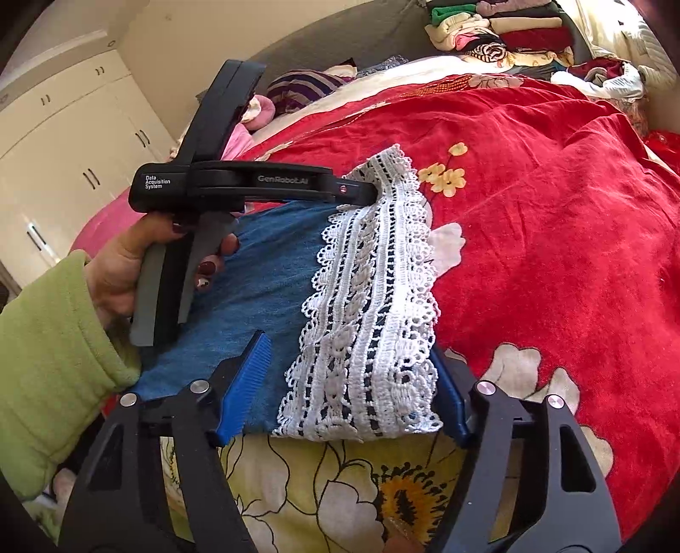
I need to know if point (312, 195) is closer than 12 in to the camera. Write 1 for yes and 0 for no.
1
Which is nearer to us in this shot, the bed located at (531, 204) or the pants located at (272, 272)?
The bed
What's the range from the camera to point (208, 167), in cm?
11.9 cm
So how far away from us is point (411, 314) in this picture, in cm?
9.5 cm
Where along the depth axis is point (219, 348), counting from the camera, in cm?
15.0 cm
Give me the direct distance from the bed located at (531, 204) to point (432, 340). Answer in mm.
112 mm
